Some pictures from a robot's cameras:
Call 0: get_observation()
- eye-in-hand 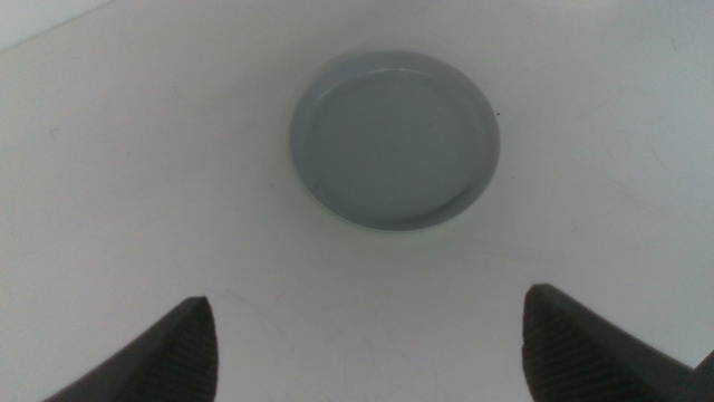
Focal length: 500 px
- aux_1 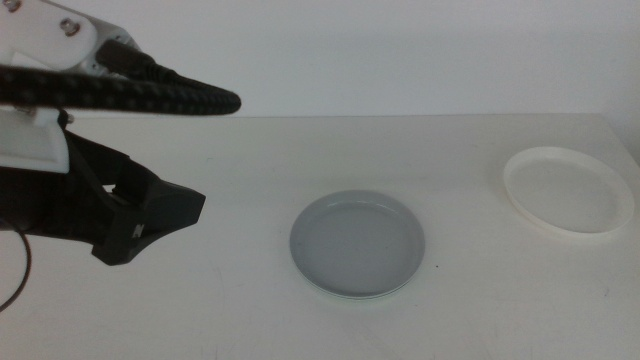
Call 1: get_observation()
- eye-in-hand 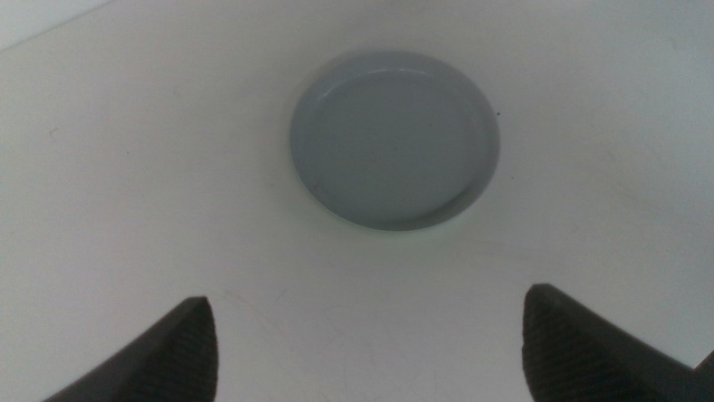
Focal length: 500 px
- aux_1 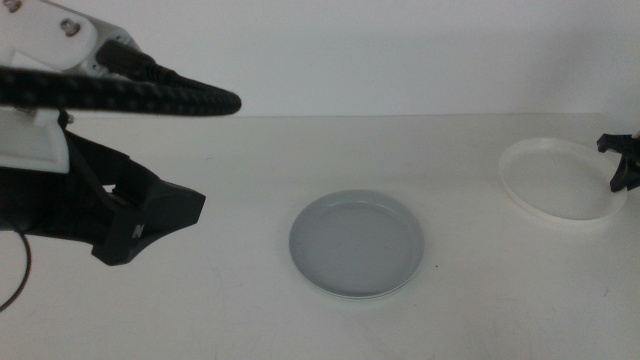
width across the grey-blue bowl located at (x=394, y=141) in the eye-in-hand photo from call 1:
19.8 centimeters
